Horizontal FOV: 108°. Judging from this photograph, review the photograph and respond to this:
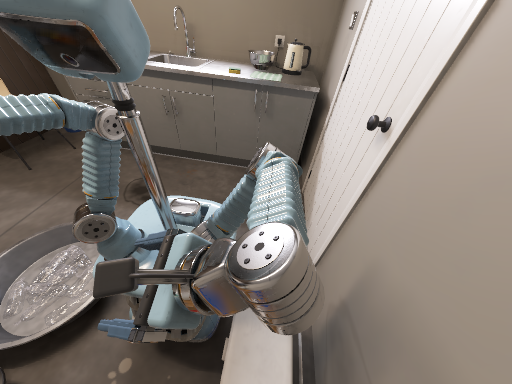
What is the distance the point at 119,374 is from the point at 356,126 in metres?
1.617

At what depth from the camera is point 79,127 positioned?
482 mm

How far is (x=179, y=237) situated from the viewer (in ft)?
0.745

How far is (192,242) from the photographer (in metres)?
0.222

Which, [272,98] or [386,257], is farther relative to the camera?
[272,98]

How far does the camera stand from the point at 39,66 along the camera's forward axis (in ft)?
7.035

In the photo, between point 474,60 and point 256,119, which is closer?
point 474,60

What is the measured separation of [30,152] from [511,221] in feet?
10.847

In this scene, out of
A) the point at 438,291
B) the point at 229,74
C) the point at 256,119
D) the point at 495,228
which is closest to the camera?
the point at 495,228

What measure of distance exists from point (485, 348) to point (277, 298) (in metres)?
0.430

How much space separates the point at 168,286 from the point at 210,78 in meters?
1.678

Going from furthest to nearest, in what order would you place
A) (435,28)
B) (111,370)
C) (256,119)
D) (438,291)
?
(256,119) > (111,370) > (435,28) > (438,291)

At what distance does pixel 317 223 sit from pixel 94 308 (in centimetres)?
140.9

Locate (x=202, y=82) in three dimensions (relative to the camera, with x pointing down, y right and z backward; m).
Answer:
(-0.895, -0.437, -1.535)

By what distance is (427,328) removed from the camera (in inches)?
15.79

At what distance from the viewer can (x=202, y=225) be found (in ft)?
1.968

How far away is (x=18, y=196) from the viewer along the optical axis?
1.561 m

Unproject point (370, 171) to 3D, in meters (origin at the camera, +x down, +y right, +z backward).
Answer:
(-0.076, 0.424, -0.696)

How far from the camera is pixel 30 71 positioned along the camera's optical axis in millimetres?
2075

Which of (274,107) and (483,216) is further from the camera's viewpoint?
(274,107)

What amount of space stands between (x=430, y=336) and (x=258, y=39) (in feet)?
7.313

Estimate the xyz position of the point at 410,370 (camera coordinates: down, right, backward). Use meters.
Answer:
(0.404, 0.350, -0.425)

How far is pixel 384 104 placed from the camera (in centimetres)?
70.3
